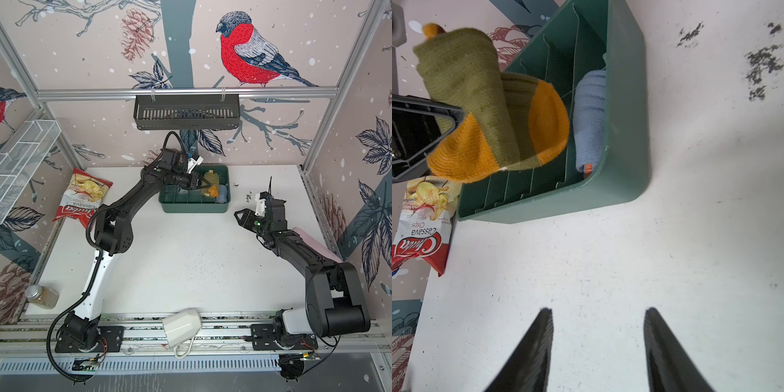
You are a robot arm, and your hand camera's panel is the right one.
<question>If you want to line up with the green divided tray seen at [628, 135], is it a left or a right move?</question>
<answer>right</answer>
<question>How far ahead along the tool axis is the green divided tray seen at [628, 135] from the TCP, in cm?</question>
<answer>13.3 centimetres</answer>
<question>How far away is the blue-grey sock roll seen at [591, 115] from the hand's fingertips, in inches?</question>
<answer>6.1 inches</answer>
